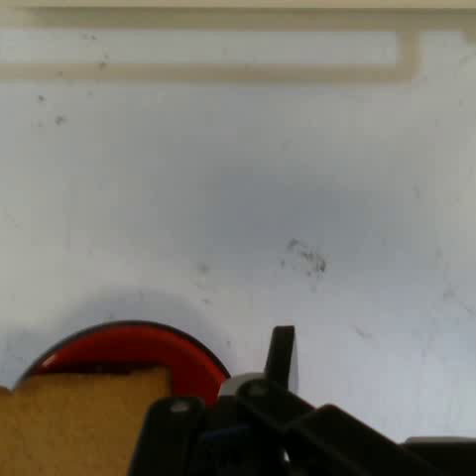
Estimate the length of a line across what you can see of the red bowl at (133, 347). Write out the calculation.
Physical size ≈ 11.1 cm
Edges: (58, 345), (225, 368)
Size in pixels = sqrt((225 - 58)^2 + (368 - 345)^2) = 169 px
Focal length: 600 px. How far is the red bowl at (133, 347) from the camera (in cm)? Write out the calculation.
Depth = focal length * physical size / size in pixels = 600 * 11.1 / 169 = 39.4 cm
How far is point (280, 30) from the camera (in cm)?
49.4
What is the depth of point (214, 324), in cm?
42.9
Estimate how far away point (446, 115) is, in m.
0.48
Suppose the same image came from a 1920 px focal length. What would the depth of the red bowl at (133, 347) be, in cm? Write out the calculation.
Depth = focal length * physical size / size in pixels = 1920 * 11.1 / 169 = 126.1 cm
